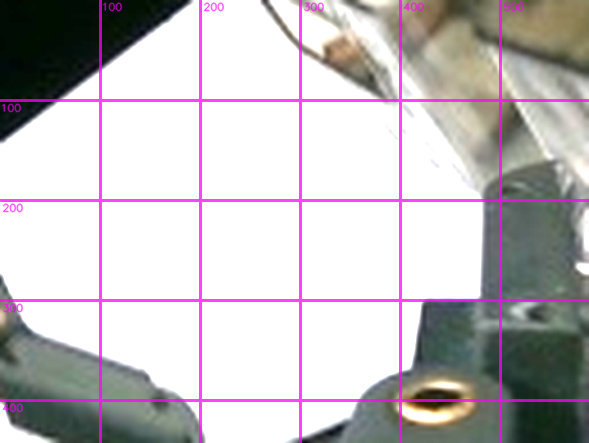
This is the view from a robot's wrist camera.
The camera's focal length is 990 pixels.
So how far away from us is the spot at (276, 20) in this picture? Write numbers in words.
thirty-six centimetres
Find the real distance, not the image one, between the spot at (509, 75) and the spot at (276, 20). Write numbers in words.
sixteen centimetres
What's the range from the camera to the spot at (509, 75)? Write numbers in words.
twenty-one centimetres
